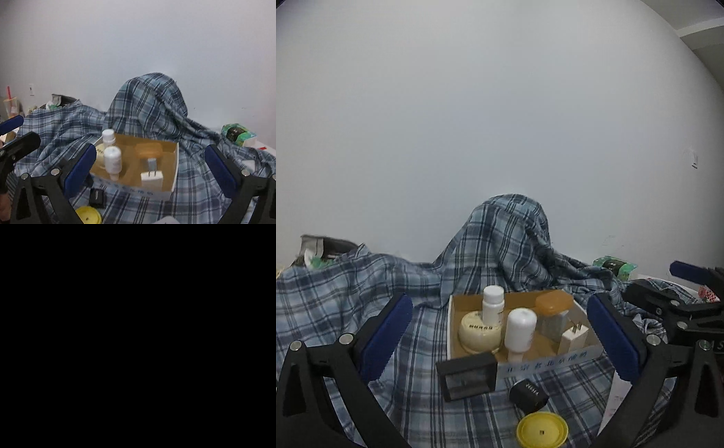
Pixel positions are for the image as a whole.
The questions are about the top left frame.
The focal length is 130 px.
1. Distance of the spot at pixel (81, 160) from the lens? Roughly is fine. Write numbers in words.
three inches
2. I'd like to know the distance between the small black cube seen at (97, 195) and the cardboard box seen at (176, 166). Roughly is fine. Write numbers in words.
seven inches
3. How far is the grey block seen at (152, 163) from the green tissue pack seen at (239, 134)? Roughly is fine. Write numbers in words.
fourteen inches
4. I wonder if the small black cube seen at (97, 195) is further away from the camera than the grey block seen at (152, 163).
no
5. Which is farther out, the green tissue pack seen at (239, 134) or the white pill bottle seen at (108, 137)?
the green tissue pack
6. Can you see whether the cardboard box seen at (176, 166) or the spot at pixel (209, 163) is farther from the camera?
the cardboard box seen at (176, 166)
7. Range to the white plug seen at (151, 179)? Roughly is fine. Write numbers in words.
nine inches
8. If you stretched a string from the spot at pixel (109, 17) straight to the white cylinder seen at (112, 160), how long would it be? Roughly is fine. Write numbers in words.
twenty-three inches
